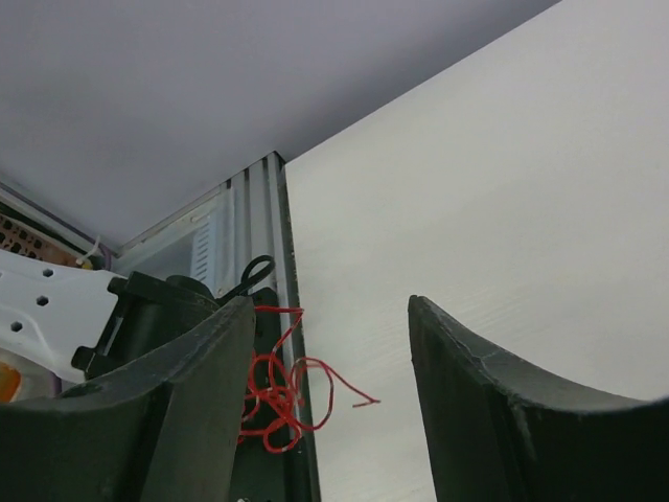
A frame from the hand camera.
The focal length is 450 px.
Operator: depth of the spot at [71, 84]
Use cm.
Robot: 47.5 cm
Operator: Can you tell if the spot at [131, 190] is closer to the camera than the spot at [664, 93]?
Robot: No
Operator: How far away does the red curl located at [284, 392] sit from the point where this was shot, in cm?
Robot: 35.6 cm
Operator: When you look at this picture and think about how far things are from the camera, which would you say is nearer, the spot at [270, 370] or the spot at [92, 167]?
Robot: The spot at [270, 370]
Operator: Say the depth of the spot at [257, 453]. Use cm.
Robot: 34.0 cm
